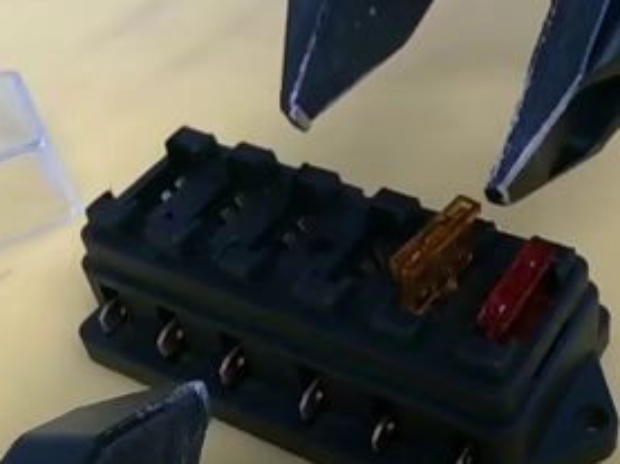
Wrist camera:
The real-world distance between point column 354, row 79 and point column 583, row 115 is approximately 41 millimetres.
From the viewpoint of this photo, point column 312, row 252 is 158 millimetres away.
The photo places point column 583, row 115 at a depth of 128 millimetres.
